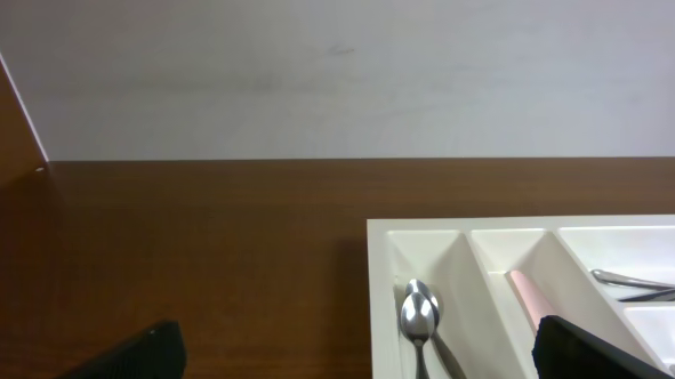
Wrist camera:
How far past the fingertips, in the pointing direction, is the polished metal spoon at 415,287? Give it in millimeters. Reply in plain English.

Along the gripper's pointing direction, the polished metal spoon at 415,287 lies ahead of the fingertips by 179 millimeters.

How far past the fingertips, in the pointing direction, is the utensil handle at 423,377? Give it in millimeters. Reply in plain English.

Along the gripper's pointing direction, the utensil handle at 423,377 lies ahead of the fingertips by 114 millimeters.

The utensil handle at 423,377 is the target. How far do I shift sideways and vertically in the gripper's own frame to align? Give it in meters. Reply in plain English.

The alignment correction needed for the utensil handle at 423,377 in gripper coordinates is 0.044 meters to the right and 0.155 meters down.

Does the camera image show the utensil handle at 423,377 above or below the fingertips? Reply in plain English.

The utensil handle at 423,377 appears below the fingertips in the camera image.

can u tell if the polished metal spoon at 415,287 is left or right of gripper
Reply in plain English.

To center on the polished metal spoon at 415,287, the arm must translate right.

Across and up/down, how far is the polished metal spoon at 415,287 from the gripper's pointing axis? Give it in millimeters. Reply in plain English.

To line the gripper up with the polished metal spoon at 415,287 in its own frame, it should move 45 millimeters to the right and 125 millimeters down.

